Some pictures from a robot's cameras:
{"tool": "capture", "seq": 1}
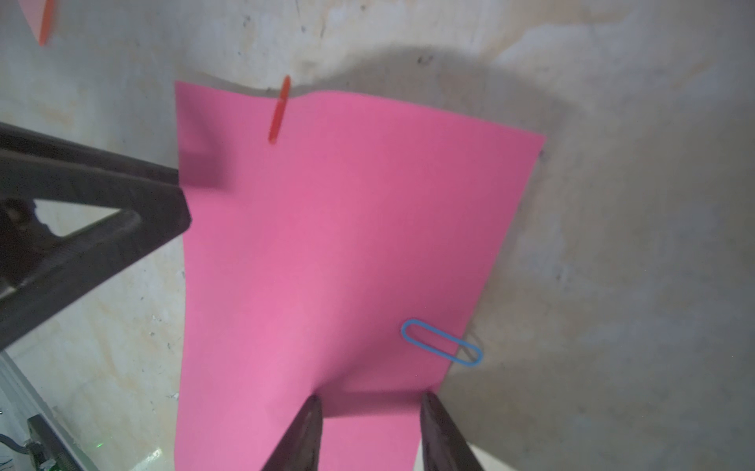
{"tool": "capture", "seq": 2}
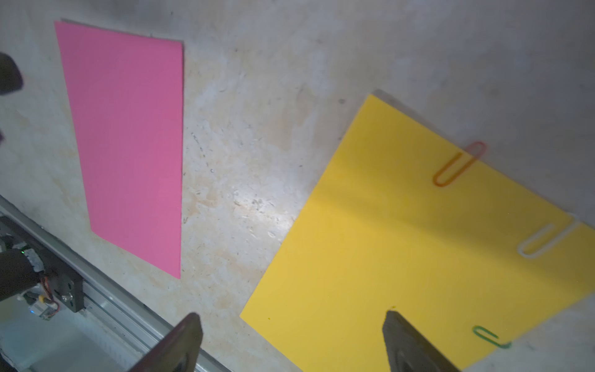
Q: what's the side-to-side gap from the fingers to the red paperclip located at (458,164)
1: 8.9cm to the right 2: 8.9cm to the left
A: 1
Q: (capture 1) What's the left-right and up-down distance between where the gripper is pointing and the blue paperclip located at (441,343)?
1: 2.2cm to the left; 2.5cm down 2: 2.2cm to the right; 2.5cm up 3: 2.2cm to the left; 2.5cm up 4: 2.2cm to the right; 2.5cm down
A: 2
